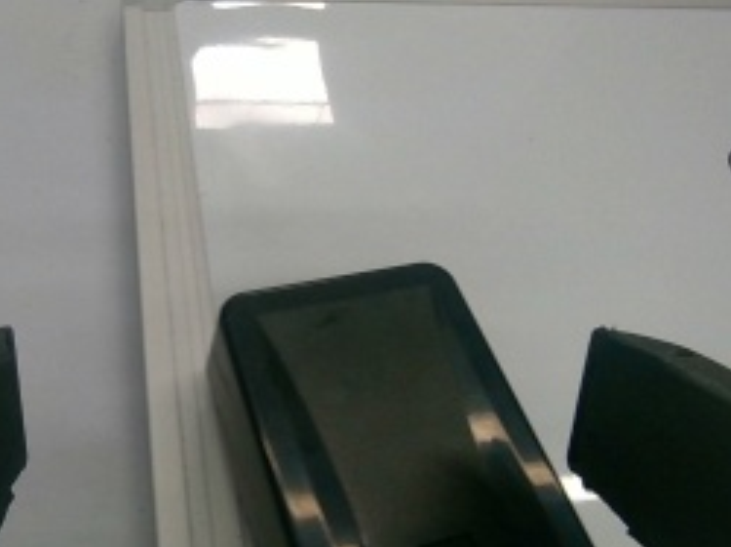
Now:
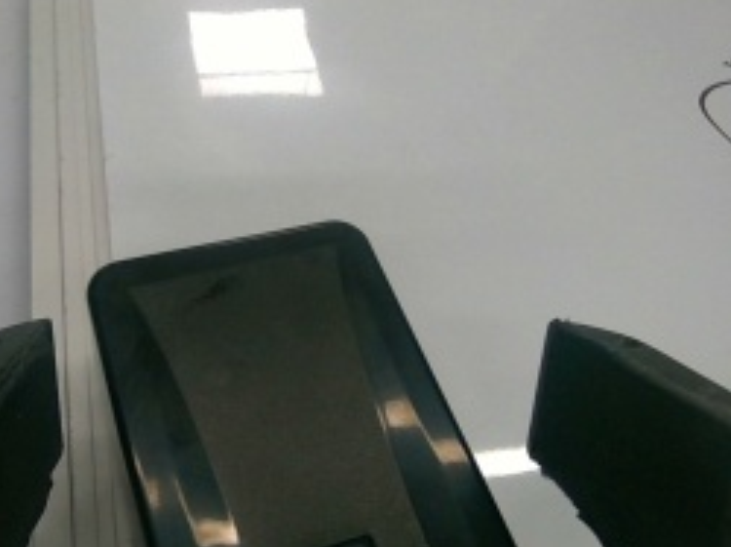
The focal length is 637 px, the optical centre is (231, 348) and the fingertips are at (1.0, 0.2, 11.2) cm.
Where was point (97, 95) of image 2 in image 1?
[190, 137]
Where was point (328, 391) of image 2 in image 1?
[429, 409]
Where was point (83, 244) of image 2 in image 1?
[185, 271]
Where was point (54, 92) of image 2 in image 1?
[151, 134]
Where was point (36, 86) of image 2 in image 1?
[136, 128]
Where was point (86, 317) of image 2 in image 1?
[196, 337]
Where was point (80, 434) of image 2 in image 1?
[193, 442]
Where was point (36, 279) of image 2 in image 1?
[146, 302]
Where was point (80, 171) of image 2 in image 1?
[178, 206]
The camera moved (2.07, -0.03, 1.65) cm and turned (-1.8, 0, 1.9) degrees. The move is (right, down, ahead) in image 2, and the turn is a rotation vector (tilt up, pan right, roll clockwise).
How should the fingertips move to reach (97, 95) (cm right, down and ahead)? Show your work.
Same point in image 1: (190, 137)
Lens distortion: small
With the camera's turn undone = (190, 137) rotated by (1.8, 0, -1.9) degrees = (182, 116)
Shift in x = 182 - 97 = 85 px
Pixels from centre = 182 - 231 = -49 px
Depth = (focal length * move right - pixels from centre * move ahead) / shift = (637 * 2.07 - (-49) * 1.65) / 85 = (1318.59 - (-80.85)) / 85 = 1399.44 / 85 = 16.5 cm
Right of the camera = (x - centre x) * depth / focal length = (97 - 231) * 16.5 / 637 = -3.5 cm
Down from the camera = (y - centre y) * depth / focal length = (95 - 348) * 16.5 / 637 = -6.6 cm
From the fingertips = (right, down, depth) - fingertips = (-3.5, -6.6, 16.5) - (1.0, 0.2, 11.2) = (-4.5, -6.8, 5.3) cm
Between the fingers? no
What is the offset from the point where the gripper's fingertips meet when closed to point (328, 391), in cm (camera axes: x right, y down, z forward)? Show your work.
Same point in image 1: (429, 409)
Lens distortion: small
With the camera's turn undone = (429, 409) rotated by (1.8, 0, -1.9) degrees = (430, 382)
Shift in x = 430 - 328 = 102 px
Pixels from centre = 430 - 231 = 199 px
Depth = (focal length * move right - pixels from centre * move ahead) / shift = (637 * 2.07 - 199 * 1.65) / 102 = (1318.59 - 328.35) / 102 = 990.24 / 102 = 9.7 cm
Right of the camera = (x - centre x) * depth / focal length = (328 - 231) * 9.7 / 637 = 1.5 cm
Down from the camera = (y - centre y) * depth / focal length = (391 - 348) * 9.7 / 637 = 0.7 cm
From the fingertips = (right, down, depth) - fingertips = (1.5, 0.7, 9.7) - (1.0, 0.2, 11.2) = (0.5, 0.5, -1.5) cm
Between the fingers? yes
